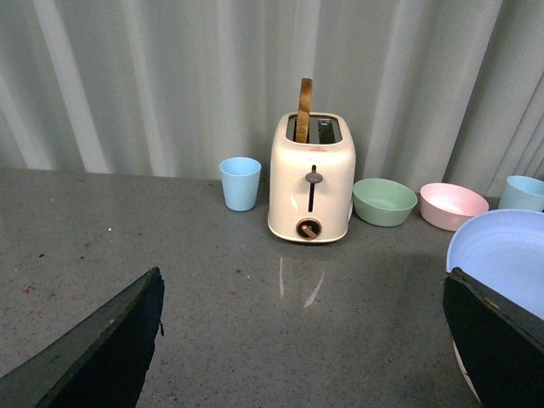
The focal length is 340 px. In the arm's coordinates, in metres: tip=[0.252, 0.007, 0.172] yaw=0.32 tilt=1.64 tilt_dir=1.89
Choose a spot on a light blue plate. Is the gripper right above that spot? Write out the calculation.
Light blue plate: at (506, 256)
Spot straight below the gripper: below the image
Gap right in the image: about 0.260 m
Gap up in the image: about 0.236 m
Image right, in the arm's axes = (cos(yaw), sin(yaw)) = (cos(0.32), sin(0.32)) = (0.949, 0.315)
Image up, in the arm's axes = (-sin(yaw), cos(yaw)) = (-0.315, 0.949)
Move = gap right * image right + gap up * image up = 0.260 * (0.949, 0.315) + 0.236 * (-0.315, 0.949) = (0.172, 0.306) m
Target = tip + move = (0.252, 0.007) + (0.172, 0.306) = (0.424, 0.313) m
Distance to move = sqrt(0.172^2 + 0.306^2) = 0.351 m
Lined up (within 0.02 m)? 0.351 >= 0.02, so no
